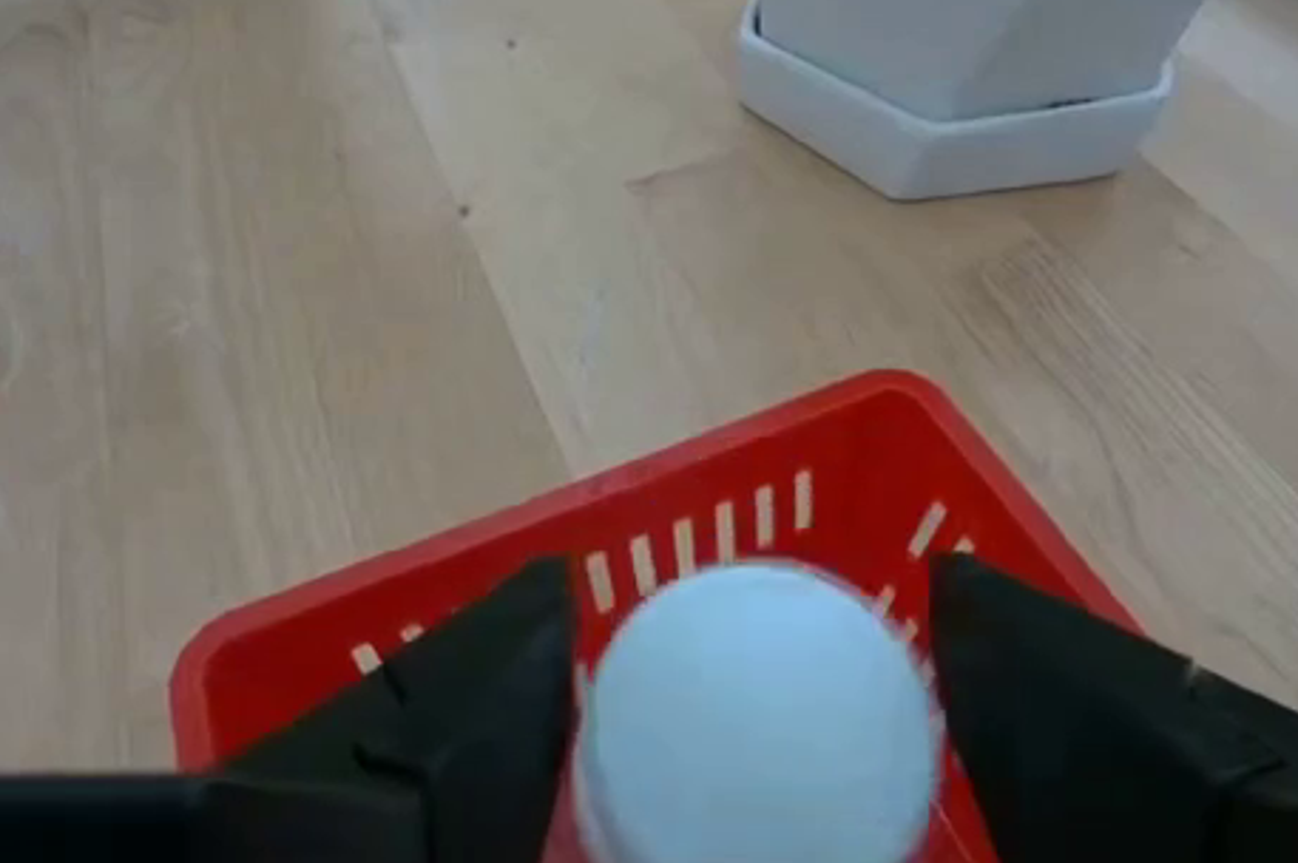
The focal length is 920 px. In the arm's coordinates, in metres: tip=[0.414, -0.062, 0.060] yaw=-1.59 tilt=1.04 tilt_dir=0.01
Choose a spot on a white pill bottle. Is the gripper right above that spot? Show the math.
White pill bottle: at (759, 739)
Going straight down, the gripper lands at: (735, 775)
Offset right in the picture ≈ -0.001 m
Offset up in the picture ≈ -0.022 m (measured in the arm's xy plane; from this camera angle, the point appears above the landing spot)
Picture right, in the arm's axes = (cos(yaw), sin(yaw)) = (cos(-1.59), sin(-1.59)) = (-0.019, -1.000)
Picture up, in the arm's axes = (-sin(yaw), cos(yaw)) = (1.000, -0.019)
Move = offset right × picture right + offset up × picture up = -0.001 × (-0.019, -1.000) + (-0.022) × (1.000, -0.019) = (-0.022, 0.001) m
Target = tip + move = (0.414, -0.062) + (-0.022, 0.001) = (0.392, -0.061) m
Distance to move = √((-0.022)² + 0.001²) = 0.022 m
Lined up (within 0.02 m)? 0.022 ≥ 0.02, so no
